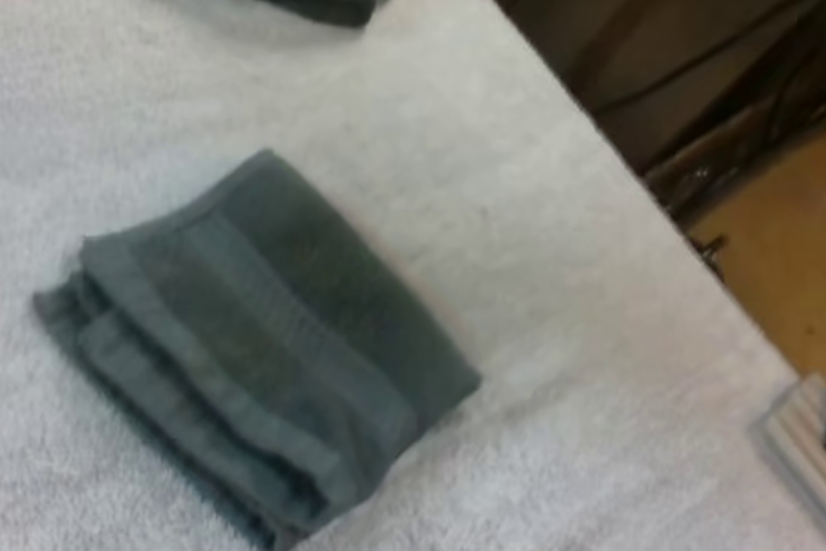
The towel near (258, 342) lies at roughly 432 mm from the camera.
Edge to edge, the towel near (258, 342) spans 156 mm.
